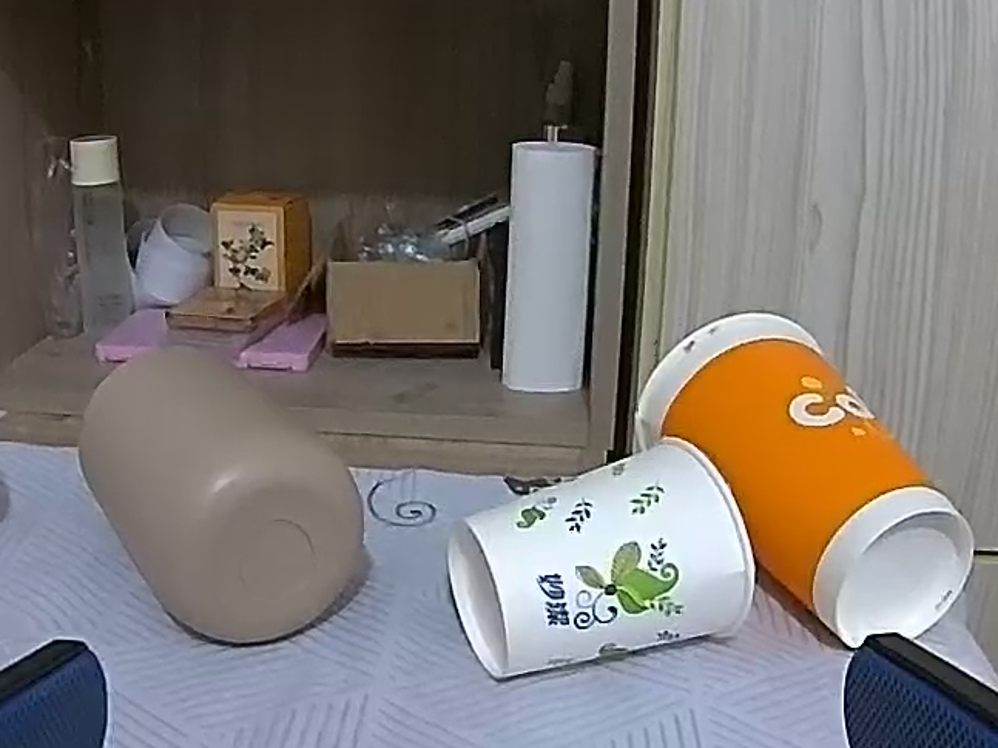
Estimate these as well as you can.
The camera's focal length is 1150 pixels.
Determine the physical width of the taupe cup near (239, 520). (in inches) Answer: 2.9 inches
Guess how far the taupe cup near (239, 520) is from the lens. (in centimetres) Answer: 34.7 centimetres
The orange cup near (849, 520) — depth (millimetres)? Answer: 364 millimetres
